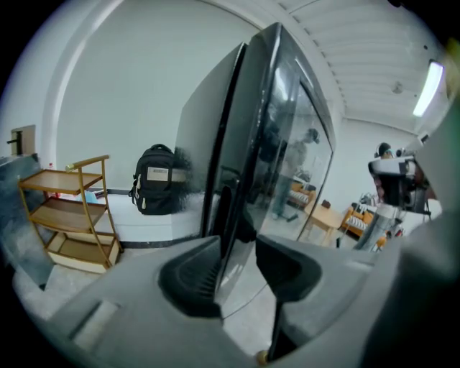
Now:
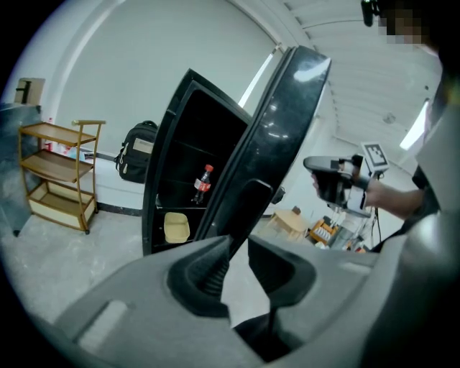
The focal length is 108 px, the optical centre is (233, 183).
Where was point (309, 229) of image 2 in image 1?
[342, 222]
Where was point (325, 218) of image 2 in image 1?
[353, 205]
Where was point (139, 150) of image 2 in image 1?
[155, 180]
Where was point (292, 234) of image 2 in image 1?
[330, 231]
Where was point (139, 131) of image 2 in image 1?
[149, 159]
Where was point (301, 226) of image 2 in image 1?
[334, 220]
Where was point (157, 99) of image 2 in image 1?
[161, 118]
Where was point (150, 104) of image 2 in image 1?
[155, 126]
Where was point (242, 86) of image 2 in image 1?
hidden
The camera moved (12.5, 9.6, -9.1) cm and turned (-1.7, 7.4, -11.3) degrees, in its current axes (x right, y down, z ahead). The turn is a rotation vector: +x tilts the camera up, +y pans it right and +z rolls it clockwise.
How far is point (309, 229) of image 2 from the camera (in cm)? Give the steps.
In image 1: (342, 222)
Lens distortion: too large to triangulate
Depth ≈ 207.6 cm
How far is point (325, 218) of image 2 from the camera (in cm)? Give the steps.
In image 1: (353, 205)
Lens distortion: too large to triangulate
Depth ≈ 206.3 cm
